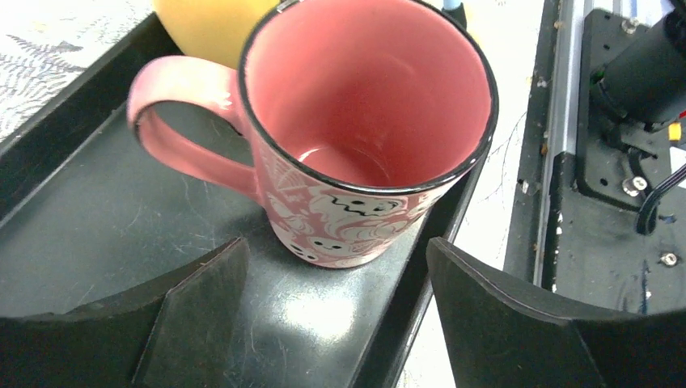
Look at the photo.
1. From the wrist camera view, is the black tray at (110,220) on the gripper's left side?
yes
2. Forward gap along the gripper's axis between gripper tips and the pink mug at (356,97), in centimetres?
Looks like 6.4 centimetres.
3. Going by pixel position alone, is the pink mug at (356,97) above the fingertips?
Yes.
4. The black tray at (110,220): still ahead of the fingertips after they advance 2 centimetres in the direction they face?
yes
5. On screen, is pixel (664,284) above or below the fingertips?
Pixel (664,284) appears below the fingertips in the camera image.
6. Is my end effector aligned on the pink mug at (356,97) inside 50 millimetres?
yes
